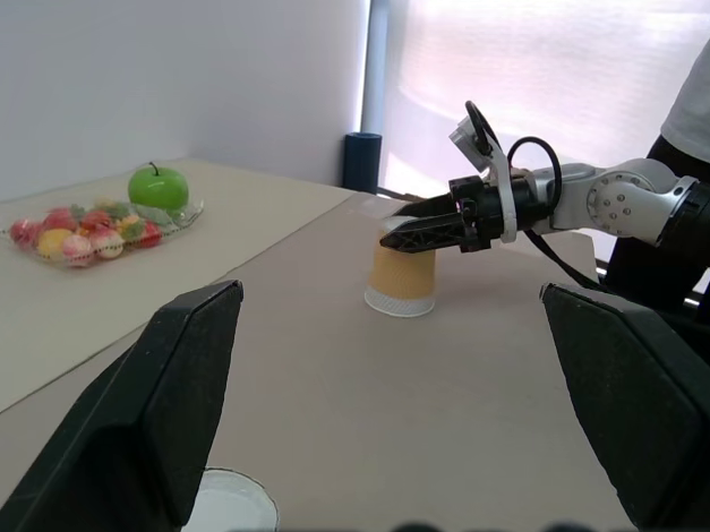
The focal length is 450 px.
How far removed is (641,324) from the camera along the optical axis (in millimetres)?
73

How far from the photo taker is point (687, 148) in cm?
70.6

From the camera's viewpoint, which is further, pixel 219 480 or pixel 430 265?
pixel 430 265

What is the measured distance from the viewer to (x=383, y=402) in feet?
1.067

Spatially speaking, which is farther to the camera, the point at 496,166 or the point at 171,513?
the point at 496,166

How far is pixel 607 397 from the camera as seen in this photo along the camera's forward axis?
77 mm

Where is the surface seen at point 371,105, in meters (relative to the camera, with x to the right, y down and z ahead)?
(0.058, -0.556, 1.553)

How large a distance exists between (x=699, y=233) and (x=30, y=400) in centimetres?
50.5

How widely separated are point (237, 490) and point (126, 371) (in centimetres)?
12.3

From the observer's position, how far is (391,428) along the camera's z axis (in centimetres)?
30.3

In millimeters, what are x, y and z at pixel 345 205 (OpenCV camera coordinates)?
(-15, -99, 734)

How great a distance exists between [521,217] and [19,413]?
0.412 meters

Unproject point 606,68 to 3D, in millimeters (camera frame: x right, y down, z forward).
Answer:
(668, -527, 1183)

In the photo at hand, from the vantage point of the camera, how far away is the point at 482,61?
52.03 inches

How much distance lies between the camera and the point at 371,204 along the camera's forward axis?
0.747 metres

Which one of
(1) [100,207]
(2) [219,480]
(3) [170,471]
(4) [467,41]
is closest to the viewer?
(3) [170,471]

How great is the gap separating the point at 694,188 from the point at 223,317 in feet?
1.307

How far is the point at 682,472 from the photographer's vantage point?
6.0cm

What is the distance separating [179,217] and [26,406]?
0.324m

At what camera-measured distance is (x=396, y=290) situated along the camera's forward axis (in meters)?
0.432

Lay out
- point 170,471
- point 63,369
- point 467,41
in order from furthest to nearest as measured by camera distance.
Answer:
point 467,41 > point 63,369 > point 170,471

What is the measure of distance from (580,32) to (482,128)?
1.077 m
